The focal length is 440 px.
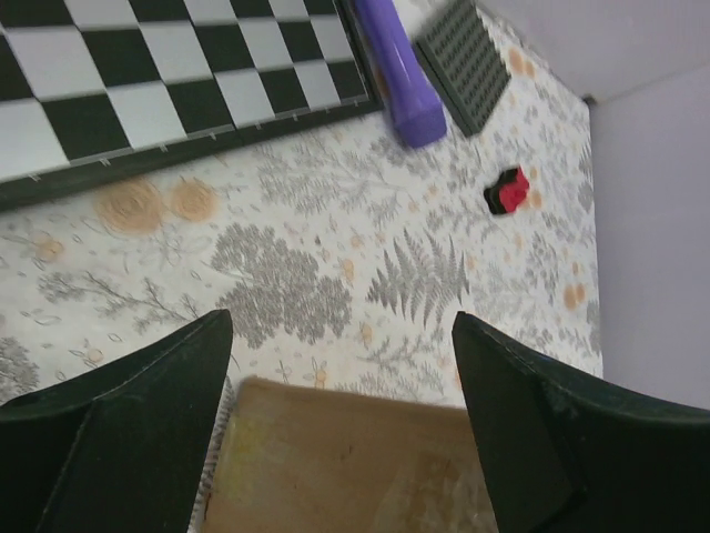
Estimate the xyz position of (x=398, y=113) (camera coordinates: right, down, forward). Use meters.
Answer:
(0.050, -0.148, 0.411)

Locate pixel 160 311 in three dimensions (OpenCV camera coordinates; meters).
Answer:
(-0.117, 0.026, 0.272)

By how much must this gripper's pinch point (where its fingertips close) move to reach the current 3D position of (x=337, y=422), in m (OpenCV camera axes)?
(-0.003, 0.057, 0.067)

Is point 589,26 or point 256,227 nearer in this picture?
point 256,227

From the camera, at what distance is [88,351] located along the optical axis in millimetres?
245

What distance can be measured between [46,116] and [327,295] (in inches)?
8.62

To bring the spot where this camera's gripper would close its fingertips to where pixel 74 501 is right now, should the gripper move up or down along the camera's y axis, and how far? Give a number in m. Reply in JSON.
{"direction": "down", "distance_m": 0.017}

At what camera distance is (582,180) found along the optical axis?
718mm

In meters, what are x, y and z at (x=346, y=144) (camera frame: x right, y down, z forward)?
(0.000, -0.112, 0.389)

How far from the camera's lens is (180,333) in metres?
0.119

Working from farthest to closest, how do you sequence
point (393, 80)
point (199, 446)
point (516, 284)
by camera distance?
point (516, 284), point (393, 80), point (199, 446)

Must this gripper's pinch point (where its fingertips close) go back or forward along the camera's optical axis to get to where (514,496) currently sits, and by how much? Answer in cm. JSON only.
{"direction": "back", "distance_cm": 5.3}

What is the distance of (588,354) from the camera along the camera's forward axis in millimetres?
661

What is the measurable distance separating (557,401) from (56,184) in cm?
25.2

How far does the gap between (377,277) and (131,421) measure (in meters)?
0.322

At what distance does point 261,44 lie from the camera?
0.316 metres

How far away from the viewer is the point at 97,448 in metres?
0.070

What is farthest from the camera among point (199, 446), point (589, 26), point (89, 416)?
point (589, 26)

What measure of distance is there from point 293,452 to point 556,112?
26.41 inches

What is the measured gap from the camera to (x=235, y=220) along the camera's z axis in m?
0.312

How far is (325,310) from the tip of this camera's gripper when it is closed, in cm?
20.6

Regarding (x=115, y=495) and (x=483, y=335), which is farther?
(x=483, y=335)

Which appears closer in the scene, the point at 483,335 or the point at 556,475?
the point at 556,475

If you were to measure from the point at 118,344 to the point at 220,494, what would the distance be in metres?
0.112

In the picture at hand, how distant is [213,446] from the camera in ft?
0.931

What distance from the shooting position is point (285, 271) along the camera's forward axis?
13.15 inches

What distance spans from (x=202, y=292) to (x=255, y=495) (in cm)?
13.0
